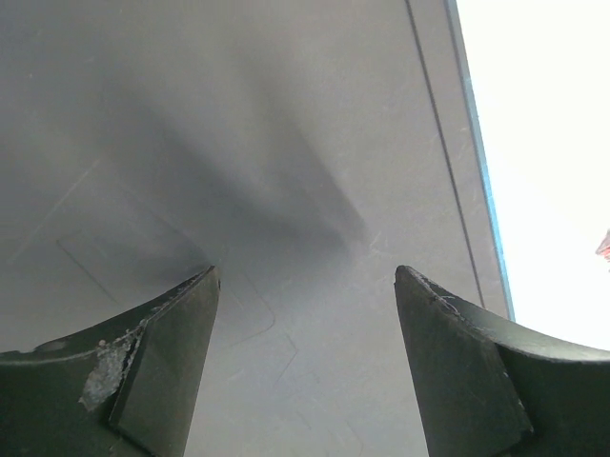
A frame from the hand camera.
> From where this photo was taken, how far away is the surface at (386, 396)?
It's roughly 22.3 cm from the lens.
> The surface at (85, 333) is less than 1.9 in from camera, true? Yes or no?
no
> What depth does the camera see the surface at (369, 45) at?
Maybe 14.0 cm.
